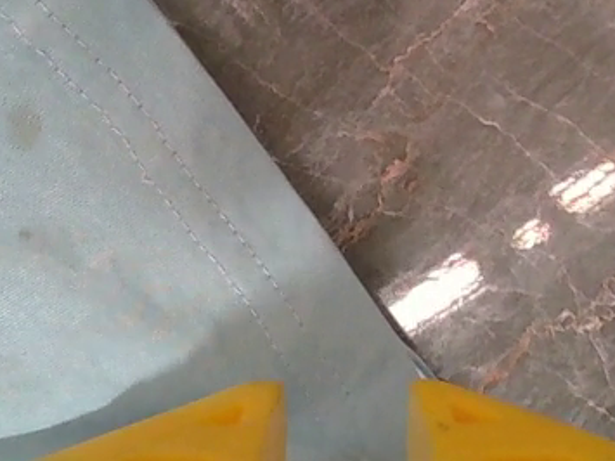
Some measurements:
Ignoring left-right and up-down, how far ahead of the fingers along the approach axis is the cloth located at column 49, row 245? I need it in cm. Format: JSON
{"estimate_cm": 4.5}
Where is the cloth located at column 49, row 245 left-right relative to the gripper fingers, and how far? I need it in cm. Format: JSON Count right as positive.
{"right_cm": -6.0}
